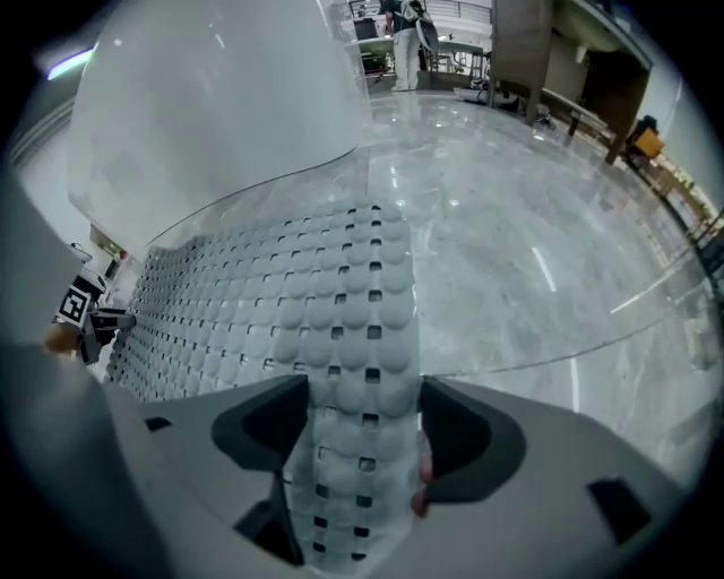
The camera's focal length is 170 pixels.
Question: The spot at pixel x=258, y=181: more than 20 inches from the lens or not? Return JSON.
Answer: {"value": false}

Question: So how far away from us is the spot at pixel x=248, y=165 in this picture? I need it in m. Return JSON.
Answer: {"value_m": 0.263}

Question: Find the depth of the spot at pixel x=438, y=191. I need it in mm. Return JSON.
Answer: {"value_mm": 193}

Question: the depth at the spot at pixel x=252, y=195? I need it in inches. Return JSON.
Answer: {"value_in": 11.3}

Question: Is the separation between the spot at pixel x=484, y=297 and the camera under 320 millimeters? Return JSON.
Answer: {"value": true}

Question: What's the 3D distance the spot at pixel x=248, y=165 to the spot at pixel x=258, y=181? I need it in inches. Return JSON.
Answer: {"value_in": 1.6}

